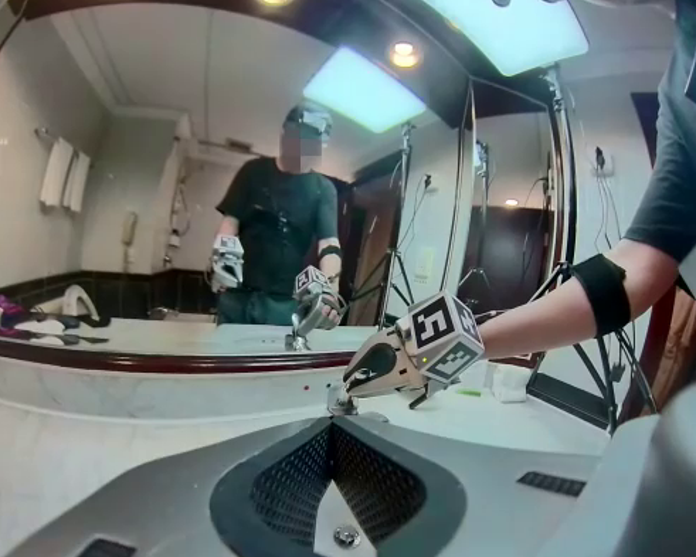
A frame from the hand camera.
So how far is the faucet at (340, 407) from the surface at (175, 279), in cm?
Around 216.2 cm, point to point.
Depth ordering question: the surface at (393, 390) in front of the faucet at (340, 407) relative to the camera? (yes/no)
Yes.
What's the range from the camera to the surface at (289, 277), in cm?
Estimated at 96.9 cm.
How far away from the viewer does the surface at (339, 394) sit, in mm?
323 mm from the camera.
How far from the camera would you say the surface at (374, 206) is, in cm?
It's 183.9 cm away.
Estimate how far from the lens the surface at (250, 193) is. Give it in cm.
83.6 cm from the camera.
